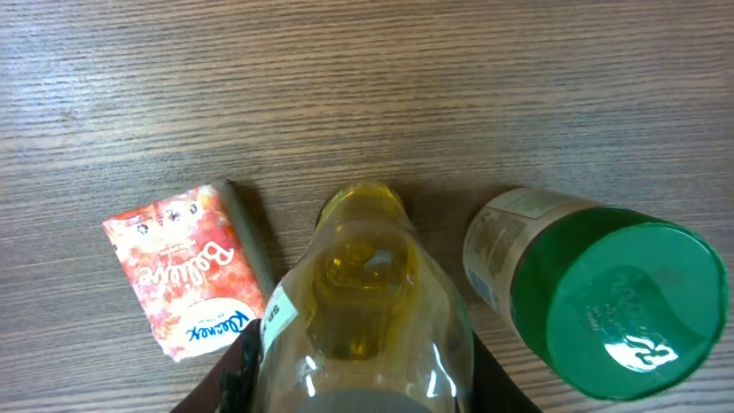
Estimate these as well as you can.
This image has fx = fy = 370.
the point at (424, 233) depth estimate ... 0.20 meters
real distance the point at (424, 233) to the point at (604, 226) ... 0.09 meters
nearest pick (the point at (326, 33), the point at (661, 290)) ... the point at (661, 290)
